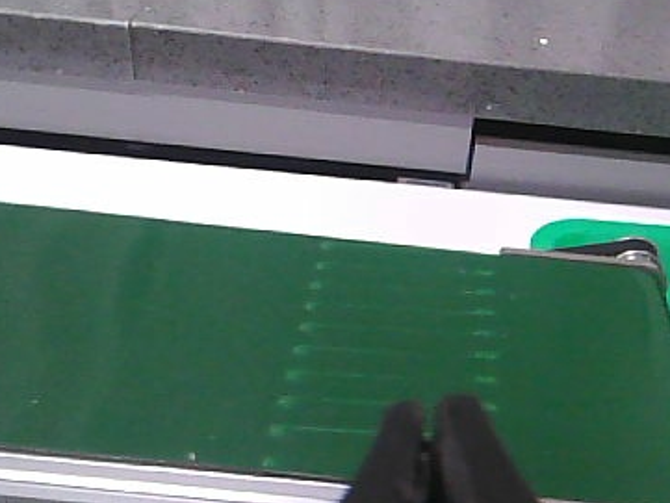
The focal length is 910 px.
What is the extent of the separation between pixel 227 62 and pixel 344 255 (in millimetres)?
220

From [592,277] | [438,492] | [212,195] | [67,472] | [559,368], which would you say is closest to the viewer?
[438,492]

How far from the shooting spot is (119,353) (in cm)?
36.4

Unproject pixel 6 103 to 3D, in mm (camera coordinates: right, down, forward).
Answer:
(-218, -100, 641)

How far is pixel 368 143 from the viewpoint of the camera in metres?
0.624

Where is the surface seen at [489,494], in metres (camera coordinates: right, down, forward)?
(0.015, 0.023, 0.087)

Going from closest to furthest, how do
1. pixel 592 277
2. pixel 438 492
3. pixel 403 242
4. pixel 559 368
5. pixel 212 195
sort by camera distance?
pixel 438 492
pixel 559 368
pixel 592 277
pixel 403 242
pixel 212 195

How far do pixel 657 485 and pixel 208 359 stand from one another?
6.80 inches

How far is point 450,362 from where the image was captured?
365 mm

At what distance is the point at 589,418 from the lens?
0.339 m

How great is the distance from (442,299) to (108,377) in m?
0.141

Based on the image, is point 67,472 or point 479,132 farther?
point 479,132

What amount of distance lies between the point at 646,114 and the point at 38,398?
16.18 inches

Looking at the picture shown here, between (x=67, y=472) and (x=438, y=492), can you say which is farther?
(x=67, y=472)

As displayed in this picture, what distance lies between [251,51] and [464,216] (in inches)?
6.82

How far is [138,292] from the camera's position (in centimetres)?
39.7

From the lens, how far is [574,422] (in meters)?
0.337

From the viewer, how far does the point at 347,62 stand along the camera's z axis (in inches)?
22.98

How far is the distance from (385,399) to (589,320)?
105 millimetres

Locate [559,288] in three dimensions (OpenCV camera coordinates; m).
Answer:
(0.102, 0.017, 0.409)

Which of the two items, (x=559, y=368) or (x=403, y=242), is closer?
(x=559, y=368)

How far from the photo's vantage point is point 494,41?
605mm

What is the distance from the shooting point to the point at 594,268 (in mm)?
423
